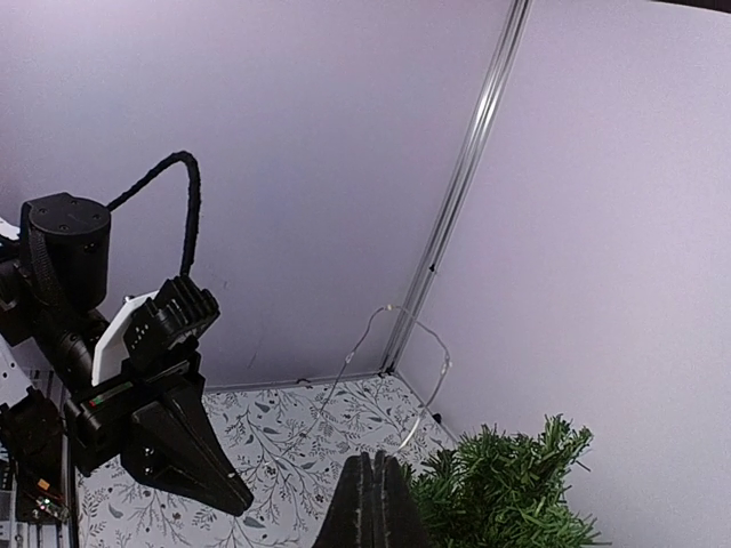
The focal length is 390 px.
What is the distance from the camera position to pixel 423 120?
2.309ft

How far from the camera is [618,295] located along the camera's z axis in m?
0.53

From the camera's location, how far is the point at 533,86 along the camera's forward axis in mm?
661

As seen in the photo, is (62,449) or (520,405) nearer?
(62,449)

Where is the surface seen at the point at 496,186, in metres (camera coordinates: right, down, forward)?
(0.260, -0.171, 0.743)

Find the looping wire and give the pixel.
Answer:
[440, 343]

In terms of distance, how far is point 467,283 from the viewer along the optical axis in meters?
0.80

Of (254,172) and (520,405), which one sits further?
(520,405)

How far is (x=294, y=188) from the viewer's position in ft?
2.12

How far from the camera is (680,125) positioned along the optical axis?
432 millimetres

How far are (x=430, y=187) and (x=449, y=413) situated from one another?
493 mm

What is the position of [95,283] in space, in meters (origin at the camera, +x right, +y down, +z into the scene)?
(-0.172, 0.008, 0.206)

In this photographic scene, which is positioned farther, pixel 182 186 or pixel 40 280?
pixel 182 186

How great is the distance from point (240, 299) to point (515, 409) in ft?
1.83

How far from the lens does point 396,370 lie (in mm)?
967

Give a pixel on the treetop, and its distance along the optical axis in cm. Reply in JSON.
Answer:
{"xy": [513, 496], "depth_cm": 20.3}

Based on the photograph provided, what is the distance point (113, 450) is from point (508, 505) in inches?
9.28

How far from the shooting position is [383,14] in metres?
0.56

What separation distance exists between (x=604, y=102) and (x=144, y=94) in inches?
28.75
